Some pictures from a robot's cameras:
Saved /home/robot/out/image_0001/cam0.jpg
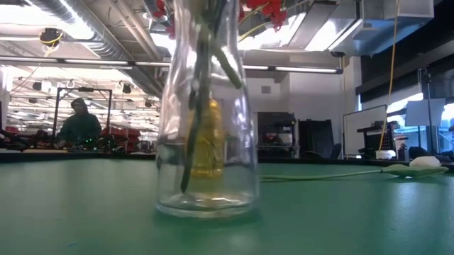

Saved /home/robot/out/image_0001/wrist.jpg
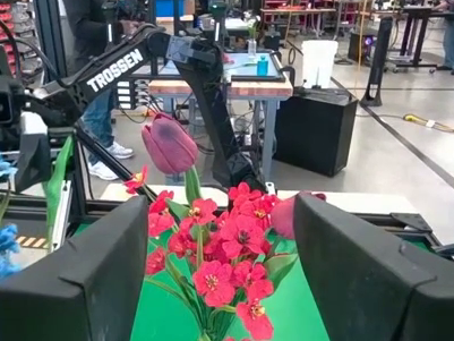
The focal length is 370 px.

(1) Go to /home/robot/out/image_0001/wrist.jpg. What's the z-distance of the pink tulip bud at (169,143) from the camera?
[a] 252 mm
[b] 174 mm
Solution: a
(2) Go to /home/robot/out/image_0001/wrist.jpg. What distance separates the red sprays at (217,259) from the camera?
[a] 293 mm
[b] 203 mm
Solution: a
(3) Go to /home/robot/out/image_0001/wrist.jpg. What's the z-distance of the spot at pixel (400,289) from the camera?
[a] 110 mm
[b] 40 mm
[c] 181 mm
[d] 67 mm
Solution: d
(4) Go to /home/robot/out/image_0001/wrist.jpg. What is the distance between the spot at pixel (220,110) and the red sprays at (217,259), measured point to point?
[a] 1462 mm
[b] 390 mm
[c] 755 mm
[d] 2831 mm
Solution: b
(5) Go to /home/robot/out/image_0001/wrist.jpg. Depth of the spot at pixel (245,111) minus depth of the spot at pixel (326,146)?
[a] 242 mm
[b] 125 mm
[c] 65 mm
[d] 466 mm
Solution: d
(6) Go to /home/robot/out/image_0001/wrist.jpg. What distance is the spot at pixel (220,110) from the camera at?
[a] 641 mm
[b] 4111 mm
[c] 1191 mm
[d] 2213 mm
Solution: a
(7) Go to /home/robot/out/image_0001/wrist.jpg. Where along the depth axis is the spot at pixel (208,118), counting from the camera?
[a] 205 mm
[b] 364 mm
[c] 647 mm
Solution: c
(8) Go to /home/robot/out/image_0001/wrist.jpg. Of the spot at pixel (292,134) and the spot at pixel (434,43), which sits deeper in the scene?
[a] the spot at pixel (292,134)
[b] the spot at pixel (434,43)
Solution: b
